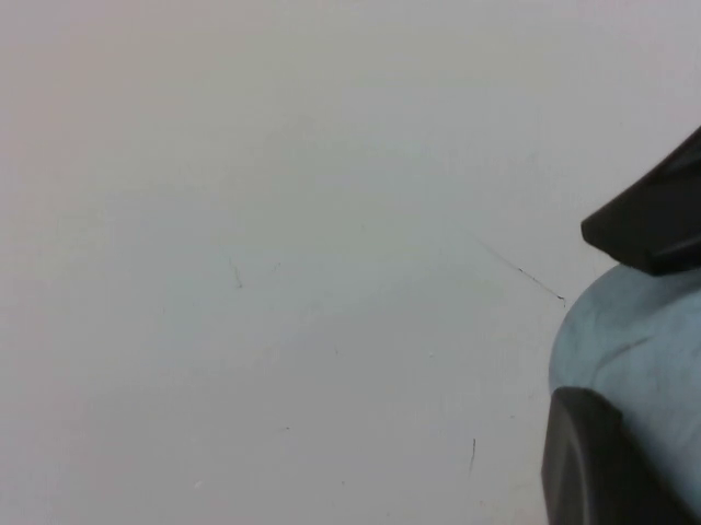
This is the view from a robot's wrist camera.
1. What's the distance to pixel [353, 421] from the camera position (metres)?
Roughly 0.503 metres
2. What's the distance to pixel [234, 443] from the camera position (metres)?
Roughly 0.479 metres
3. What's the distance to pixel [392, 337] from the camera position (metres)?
Roughly 0.469 metres
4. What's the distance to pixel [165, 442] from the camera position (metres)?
Roughly 0.459 metres
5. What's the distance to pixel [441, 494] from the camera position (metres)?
Roughly 0.538 metres
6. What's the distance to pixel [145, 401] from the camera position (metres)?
Roughly 0.451 metres
